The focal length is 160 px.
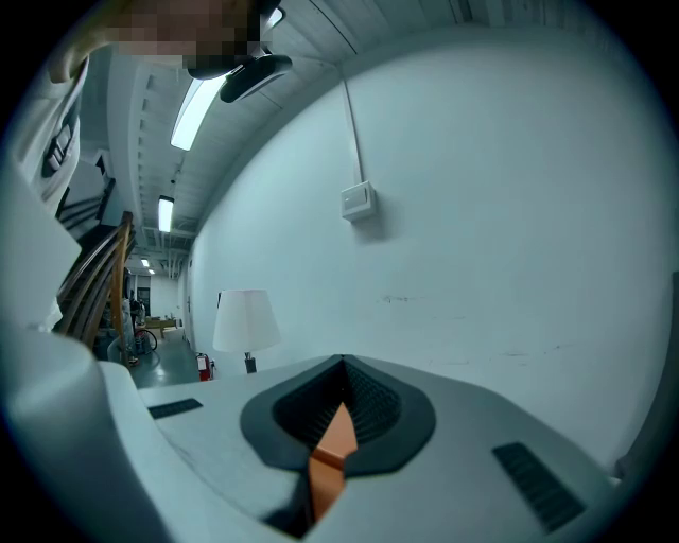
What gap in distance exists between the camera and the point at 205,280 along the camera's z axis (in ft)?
4.78

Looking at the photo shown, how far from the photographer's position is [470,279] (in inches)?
10.86

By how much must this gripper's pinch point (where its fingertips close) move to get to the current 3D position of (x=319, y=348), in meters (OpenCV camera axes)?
(-0.065, 0.180, 0.371)

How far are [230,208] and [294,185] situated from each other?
871 mm

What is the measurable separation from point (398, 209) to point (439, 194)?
105 millimetres

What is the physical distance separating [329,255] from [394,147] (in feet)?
1.22

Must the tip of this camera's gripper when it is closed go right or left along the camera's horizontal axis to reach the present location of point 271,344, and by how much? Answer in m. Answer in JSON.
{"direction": "left", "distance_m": 0.194}

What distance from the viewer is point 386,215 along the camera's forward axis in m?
0.39

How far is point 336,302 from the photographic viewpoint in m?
0.45

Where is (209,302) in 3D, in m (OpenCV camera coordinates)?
(-1.307, 0.276, 1.298)

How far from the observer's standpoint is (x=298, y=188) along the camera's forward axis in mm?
594

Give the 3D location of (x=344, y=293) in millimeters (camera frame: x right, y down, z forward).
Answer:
(4, 52, 441)

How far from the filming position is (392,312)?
36.5cm

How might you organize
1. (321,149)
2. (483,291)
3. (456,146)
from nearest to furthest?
1. (483,291)
2. (456,146)
3. (321,149)

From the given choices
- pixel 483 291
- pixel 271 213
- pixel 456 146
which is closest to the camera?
pixel 483 291

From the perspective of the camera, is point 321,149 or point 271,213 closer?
point 321,149

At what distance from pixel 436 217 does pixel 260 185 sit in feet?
3.09

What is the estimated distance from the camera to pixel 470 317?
0.27 m

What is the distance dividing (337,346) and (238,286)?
0.75 meters

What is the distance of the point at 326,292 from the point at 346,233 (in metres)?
0.18

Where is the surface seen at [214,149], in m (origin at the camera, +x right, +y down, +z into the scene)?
(-1.305, -1.284, 1.121)

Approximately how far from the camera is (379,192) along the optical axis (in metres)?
0.40

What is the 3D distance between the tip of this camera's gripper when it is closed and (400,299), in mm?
286

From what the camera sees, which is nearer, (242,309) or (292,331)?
(242,309)

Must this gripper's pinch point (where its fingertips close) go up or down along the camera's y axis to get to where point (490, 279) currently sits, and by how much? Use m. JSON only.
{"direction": "up", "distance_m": 0.043}

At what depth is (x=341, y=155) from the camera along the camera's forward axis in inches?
19.05
